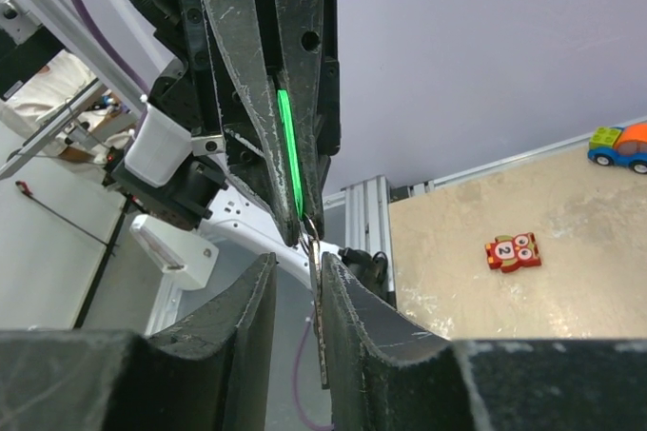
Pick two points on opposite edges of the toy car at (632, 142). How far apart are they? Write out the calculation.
Physical size ≈ 6.0 cm
Edge pixels: (627, 167), (636, 125)
Size in pixels = √((636 − 627)² + (167 − 125)²) = 43 px
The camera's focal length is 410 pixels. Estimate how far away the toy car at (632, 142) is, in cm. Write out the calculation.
Distance = focal length × physical size ÷ size in pixels = 410 × 6.0 ÷ 43 = 57.2 cm
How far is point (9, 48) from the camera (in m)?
0.924
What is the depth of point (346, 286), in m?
0.107
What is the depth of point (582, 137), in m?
0.703
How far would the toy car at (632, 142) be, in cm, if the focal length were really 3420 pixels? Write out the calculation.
Distance = focal length × physical size ÷ size in pixels = 3420 × 6.0 ÷ 43 = 477.2 cm
